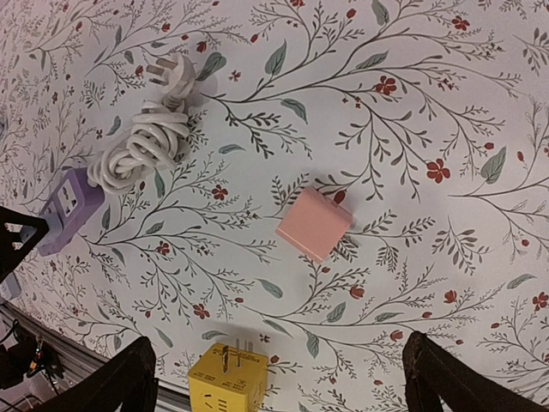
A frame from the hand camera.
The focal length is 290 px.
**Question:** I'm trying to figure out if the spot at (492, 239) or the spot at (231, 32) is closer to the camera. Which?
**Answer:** The spot at (492, 239)

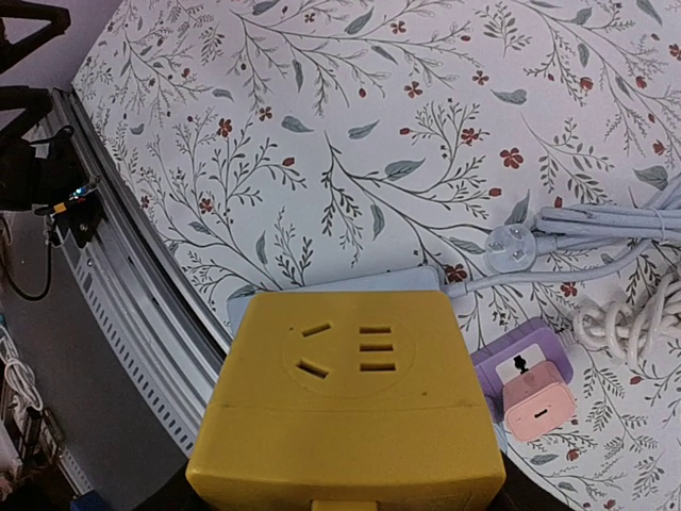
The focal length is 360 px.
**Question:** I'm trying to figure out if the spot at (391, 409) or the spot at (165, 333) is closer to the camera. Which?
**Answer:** The spot at (391, 409)

